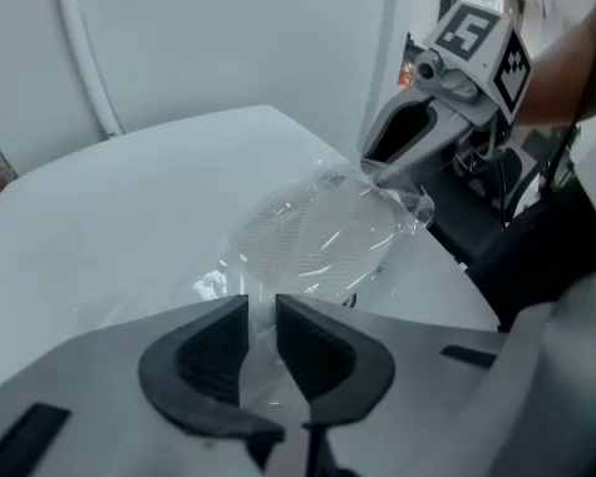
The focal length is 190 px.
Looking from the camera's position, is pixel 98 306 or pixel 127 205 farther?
pixel 127 205

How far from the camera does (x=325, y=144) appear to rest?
299mm

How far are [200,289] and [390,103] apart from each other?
277mm

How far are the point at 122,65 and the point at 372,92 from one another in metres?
0.822

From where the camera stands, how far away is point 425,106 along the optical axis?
5.94 inches

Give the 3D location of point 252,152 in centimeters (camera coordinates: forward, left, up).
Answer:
(26.1, 6.6, 13.0)

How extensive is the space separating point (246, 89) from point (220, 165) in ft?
1.163

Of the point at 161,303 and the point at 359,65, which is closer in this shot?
the point at 161,303

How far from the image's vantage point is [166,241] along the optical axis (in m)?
0.157

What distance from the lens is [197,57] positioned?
0.284 metres

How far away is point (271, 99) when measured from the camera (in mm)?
468

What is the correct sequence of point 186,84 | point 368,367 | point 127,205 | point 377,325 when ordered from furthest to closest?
point 186,84 → point 127,205 → point 377,325 → point 368,367

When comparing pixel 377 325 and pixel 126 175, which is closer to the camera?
pixel 377 325

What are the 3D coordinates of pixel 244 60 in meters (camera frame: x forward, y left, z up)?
(0.345, 0.120, 0.454)

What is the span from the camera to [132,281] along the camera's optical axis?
12.9 cm

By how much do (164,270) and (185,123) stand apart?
346 mm

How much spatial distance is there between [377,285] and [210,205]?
0.183m

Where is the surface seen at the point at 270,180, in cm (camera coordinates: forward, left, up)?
(22.7, 3.3, 7.3)

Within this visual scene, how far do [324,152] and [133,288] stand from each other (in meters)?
0.303

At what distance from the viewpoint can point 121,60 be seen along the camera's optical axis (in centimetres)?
19.2

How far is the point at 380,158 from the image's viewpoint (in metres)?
0.194

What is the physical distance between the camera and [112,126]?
0.277m

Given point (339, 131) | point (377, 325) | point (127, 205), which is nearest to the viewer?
point (377, 325)
